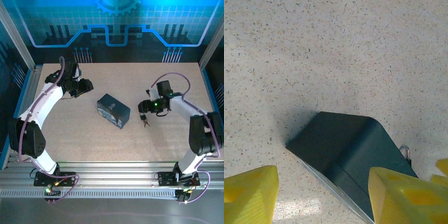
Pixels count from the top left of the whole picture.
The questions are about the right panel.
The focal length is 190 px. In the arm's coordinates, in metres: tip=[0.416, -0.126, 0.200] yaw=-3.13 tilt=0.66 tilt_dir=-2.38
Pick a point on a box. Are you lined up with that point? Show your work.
Box: at (350, 155)
Spot straight below the gripper: (254, 127)
Gap right in the image ~ 0.068 m
Gap up in the image ~ -0.017 m
Image right, in the arm's axes = (cos(yaw), sin(yaw)) = (cos(-3.13), sin(-3.13)) = (-1.000, -0.012)
Image up, in the arm's axes = (-sin(yaw), cos(yaw)) = (0.012, -1.000)
Move = gap right * image right + gap up * image up = 0.068 * (-1.000, -0.012) + (-0.017) * (0.012, -1.000) = (-0.068, 0.016) m
Target = tip + move = (0.416, -0.126) + (-0.068, 0.016) = (0.348, -0.110) m
Length of the move = sqrt((-0.068)**2 + 0.016**2) = 0.070 m
Lined up (within 0.02 m)? 0.070 >= 0.02, so no
